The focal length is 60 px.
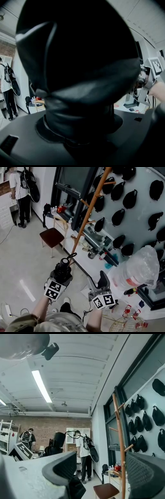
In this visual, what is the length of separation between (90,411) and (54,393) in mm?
1741

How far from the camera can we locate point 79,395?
2416 mm

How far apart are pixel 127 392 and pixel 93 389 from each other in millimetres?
1152

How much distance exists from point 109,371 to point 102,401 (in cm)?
109.3

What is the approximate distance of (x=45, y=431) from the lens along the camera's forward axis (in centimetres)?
300.3

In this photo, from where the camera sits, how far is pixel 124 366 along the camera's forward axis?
0.950m

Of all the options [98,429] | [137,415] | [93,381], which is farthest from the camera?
[98,429]

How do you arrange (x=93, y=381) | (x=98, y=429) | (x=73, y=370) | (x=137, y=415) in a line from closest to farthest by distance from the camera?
(x=137, y=415) < (x=73, y=370) < (x=93, y=381) < (x=98, y=429)

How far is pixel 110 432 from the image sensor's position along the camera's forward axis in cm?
175.1

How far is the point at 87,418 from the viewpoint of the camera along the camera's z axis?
336.2 cm

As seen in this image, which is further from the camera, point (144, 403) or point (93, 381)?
point (93, 381)

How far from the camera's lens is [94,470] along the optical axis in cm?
218.7

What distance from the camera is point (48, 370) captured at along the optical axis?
1.518m

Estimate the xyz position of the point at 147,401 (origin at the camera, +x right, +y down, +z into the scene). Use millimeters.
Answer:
(931, -257, 621)

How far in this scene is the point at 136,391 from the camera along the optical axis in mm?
927

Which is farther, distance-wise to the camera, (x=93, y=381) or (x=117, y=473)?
(x=93, y=381)

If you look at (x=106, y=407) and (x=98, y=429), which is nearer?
(x=98, y=429)

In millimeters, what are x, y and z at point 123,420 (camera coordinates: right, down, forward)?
(786, 71, 1073)

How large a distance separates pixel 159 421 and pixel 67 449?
3.078m

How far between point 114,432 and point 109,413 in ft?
2.849

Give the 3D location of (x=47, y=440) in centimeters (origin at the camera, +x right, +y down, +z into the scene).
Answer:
(-168.7, 108.2, 283.1)

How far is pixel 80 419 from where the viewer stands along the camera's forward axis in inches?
130.12

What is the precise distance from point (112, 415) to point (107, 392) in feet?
2.414
